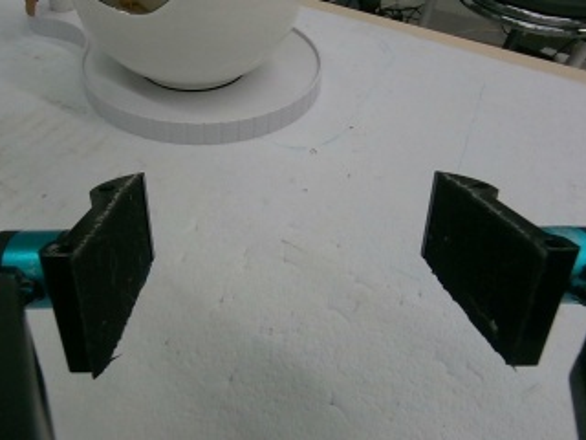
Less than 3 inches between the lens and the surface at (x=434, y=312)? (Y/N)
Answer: N
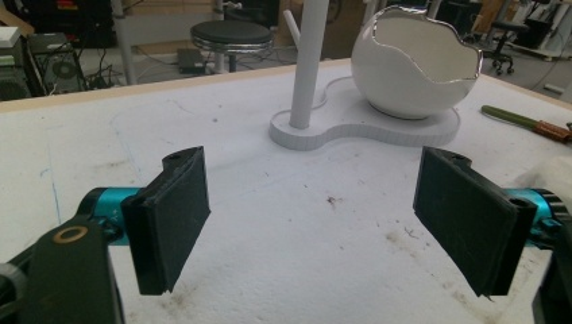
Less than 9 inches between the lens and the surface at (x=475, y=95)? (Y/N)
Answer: N
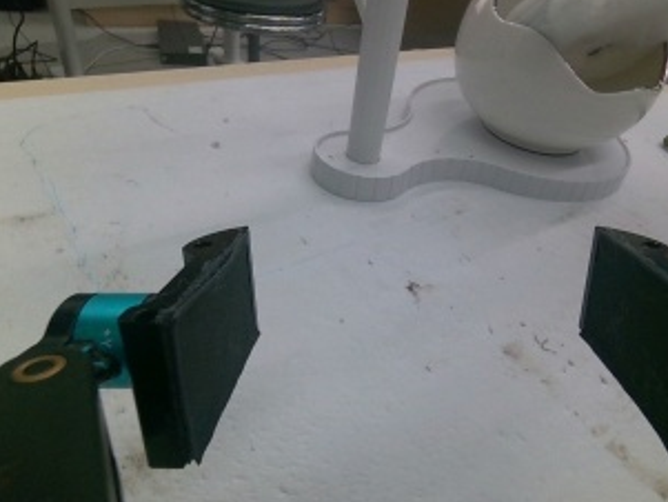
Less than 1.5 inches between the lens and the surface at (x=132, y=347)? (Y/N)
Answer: N
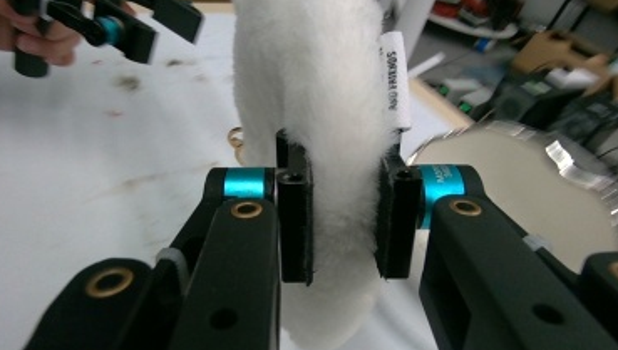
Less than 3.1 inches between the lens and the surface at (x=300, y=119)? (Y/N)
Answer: N
